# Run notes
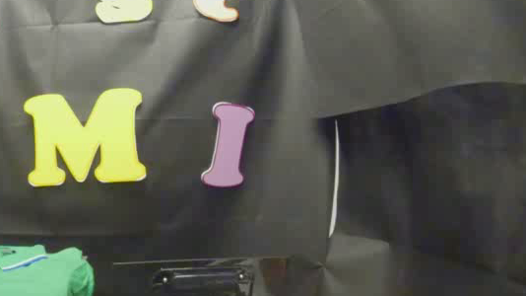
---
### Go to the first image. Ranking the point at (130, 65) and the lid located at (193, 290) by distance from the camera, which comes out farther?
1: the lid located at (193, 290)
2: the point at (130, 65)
2

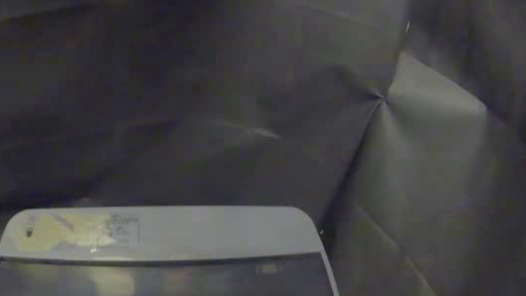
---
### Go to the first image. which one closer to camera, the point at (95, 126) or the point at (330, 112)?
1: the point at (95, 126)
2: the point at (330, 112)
1

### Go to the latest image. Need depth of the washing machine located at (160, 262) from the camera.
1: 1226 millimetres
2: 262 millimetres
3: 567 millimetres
2

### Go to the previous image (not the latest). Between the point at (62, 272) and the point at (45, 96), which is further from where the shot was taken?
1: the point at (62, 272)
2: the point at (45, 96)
2

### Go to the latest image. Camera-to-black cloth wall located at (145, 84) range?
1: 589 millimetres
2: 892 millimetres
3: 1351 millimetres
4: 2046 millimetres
1

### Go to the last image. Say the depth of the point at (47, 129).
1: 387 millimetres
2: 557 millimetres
2

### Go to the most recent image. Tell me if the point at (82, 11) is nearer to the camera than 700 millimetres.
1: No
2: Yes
2

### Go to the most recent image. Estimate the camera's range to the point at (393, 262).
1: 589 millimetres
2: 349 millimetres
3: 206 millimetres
1

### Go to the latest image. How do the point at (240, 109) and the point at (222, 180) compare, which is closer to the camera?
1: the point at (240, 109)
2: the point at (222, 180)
1

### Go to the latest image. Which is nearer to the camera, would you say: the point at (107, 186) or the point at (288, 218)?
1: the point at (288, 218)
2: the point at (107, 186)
1

